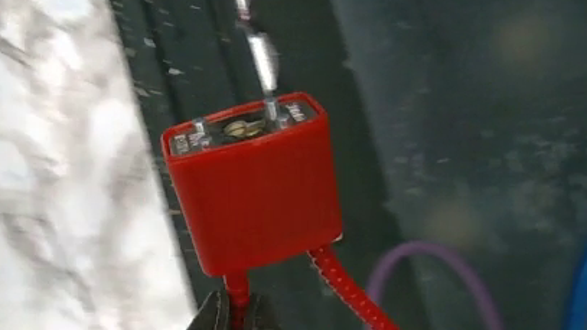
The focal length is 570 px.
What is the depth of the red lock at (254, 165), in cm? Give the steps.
Real span: about 3.4 cm
Edges: (236, 106), (283, 258)
Span in the image = sqrt((283 - 236)^2 + (258 - 106)^2) = 159 px
Distance = focal length * real span / span in the image = 570 * 3.4 / 159 = 12.2 cm
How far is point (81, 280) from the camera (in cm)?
37.5
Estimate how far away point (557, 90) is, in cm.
40.7
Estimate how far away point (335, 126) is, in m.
0.39
